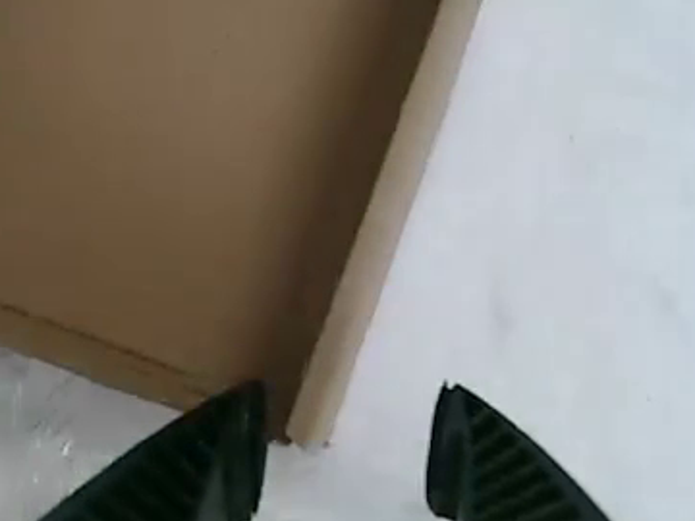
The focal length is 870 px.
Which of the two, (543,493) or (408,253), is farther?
(408,253)

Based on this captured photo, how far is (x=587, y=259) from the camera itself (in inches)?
8.49

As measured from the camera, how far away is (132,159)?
0.226m

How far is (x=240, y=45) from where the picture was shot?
0.228 m

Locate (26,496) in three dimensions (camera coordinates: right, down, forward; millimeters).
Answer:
(-81, 60, 214)

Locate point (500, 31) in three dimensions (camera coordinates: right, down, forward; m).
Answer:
(0.039, -0.058, 0.228)

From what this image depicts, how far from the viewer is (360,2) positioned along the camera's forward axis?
227 millimetres

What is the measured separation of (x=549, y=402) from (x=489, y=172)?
59 mm

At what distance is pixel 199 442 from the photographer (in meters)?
0.123

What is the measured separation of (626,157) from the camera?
0.219 metres

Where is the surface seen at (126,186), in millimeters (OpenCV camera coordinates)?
(-57, -19, 225)

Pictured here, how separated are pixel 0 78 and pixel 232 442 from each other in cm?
15.0

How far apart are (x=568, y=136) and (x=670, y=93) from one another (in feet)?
0.087

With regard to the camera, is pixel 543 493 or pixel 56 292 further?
pixel 56 292

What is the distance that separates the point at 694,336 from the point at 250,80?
127 millimetres

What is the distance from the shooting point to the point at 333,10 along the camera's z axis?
228 millimetres

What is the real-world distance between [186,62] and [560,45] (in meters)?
0.096

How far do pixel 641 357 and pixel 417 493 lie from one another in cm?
6.3

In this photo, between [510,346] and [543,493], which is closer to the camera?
[543,493]

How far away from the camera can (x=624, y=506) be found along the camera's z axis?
0.204 m

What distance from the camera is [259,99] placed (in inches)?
8.88
